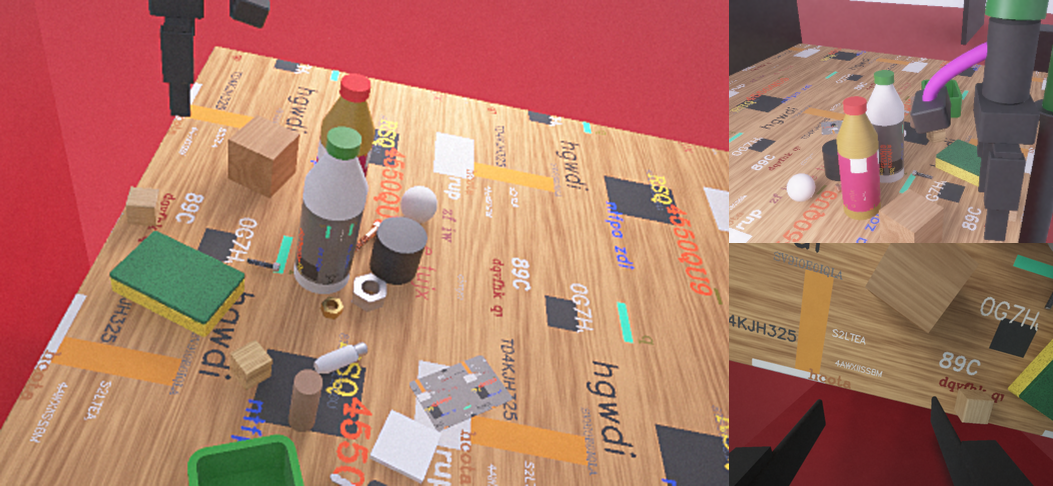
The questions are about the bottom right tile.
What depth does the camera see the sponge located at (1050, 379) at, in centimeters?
17.6
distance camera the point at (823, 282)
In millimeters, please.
181
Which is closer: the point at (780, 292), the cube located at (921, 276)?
cube located at (921, 276)
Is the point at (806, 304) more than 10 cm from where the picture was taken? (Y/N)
Y
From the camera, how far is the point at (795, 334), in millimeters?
196
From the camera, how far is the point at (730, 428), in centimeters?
101.2
